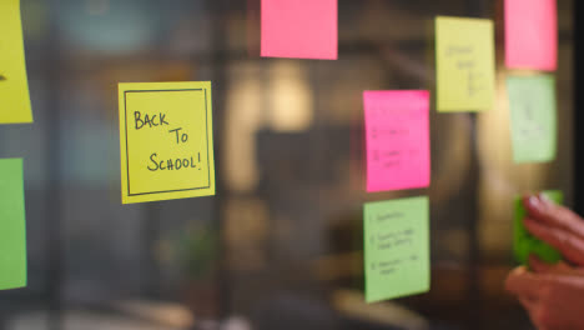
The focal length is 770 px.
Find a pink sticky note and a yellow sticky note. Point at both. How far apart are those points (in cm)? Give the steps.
Pink sticky note: at (397, 139), depth ≈ 58.7 cm
Yellow sticky note: at (166, 141), depth ≈ 49.9 cm
Offset in the image plane ≈ 16.1 cm
Depth offset = 58.7 - 49.9 = 8.8 cm
Total distance = √(offset in the image plane² + depth offset²) = √(16.1² + 8.8²) = 18.3 cm
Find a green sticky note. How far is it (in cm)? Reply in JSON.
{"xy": [396, 248], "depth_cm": 59.0}
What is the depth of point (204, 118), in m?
0.51
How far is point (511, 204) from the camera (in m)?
0.65
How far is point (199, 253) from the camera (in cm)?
70.7
